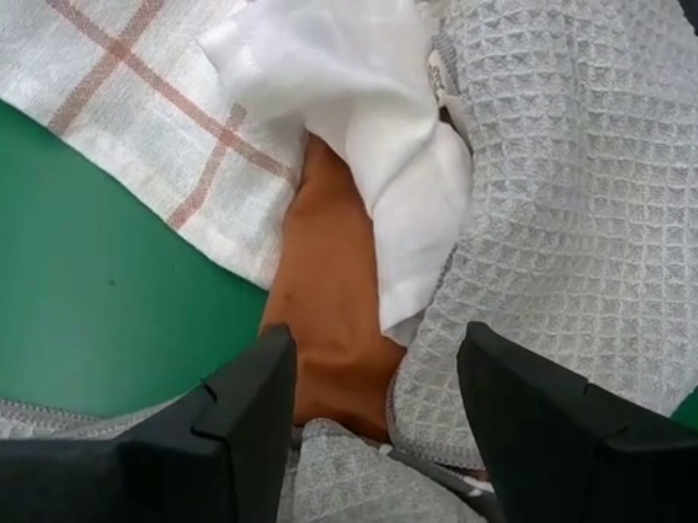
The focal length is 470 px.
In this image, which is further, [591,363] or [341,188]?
[341,188]

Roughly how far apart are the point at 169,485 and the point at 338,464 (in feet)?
0.354

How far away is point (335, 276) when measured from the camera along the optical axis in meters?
0.186

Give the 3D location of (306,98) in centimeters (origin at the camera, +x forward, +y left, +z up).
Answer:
(18.6, 1.7, 6.5)

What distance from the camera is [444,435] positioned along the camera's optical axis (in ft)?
0.527

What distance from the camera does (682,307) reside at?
161 mm

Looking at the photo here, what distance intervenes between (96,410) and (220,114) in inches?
5.12

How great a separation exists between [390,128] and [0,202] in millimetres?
160

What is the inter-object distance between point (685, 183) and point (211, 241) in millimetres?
182

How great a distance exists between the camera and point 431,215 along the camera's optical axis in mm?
178

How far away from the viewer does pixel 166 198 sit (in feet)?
0.669

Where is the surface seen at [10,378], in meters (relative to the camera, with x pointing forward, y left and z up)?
(0.165, 0.124, -0.043)

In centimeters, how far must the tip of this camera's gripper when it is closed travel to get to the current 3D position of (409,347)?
6.5

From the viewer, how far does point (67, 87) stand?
198 millimetres

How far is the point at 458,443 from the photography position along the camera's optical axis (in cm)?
15.9

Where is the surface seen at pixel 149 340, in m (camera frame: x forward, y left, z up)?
(0.184, 0.080, -0.032)

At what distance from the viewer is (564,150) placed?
0.160 m

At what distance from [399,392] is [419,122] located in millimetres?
102

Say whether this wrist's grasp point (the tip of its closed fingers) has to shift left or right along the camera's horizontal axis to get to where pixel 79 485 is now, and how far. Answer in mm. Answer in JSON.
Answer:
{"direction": "left", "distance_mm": 27}

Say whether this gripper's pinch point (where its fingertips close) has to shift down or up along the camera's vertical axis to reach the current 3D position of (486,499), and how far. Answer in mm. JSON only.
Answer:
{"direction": "down", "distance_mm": 57}

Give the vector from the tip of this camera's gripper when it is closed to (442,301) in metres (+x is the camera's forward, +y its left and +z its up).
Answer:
(0.053, -0.026, 0.007)

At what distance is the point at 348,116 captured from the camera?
0.189 m

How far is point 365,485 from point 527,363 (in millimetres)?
80
